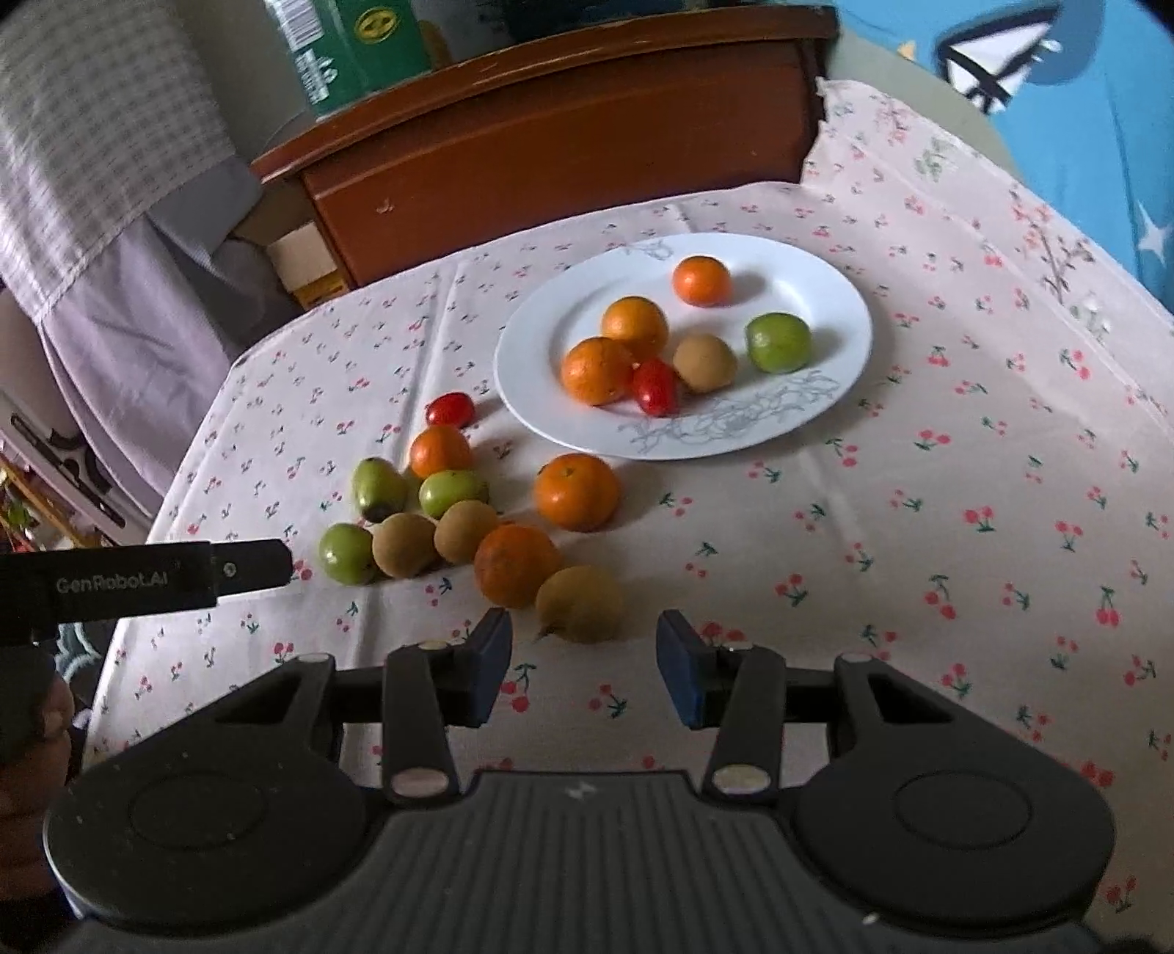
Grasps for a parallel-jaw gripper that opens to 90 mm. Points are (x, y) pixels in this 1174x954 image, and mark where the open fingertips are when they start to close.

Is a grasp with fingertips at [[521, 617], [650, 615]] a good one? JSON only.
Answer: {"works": true}

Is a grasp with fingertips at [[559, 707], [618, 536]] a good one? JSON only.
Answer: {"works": true}

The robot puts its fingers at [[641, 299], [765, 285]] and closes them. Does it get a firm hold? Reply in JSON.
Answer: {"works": true}

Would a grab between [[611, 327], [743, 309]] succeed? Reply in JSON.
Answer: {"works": false, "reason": "misses"}

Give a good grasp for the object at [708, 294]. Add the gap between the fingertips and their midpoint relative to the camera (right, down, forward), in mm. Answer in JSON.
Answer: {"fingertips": [[663, 285], [746, 307]], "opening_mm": 58, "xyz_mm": [71, -115, 296]}

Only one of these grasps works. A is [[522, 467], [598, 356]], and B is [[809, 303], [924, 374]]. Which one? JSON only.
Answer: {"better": "A", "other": "slips"}

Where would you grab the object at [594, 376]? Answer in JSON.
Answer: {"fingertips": [[735, 343], [880, 384]]}

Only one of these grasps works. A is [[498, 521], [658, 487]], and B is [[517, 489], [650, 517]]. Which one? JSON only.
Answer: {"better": "B", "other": "blocked"}

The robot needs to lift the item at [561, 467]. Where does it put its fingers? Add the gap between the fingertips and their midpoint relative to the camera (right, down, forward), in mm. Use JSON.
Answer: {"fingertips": [[525, 490], [641, 514]], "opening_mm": 54, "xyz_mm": [0, 3, 224]}

